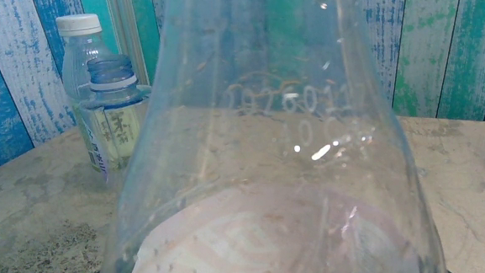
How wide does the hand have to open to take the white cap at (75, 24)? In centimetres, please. approx. 2.0 centimetres
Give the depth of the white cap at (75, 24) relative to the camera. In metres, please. approx. 0.325 metres
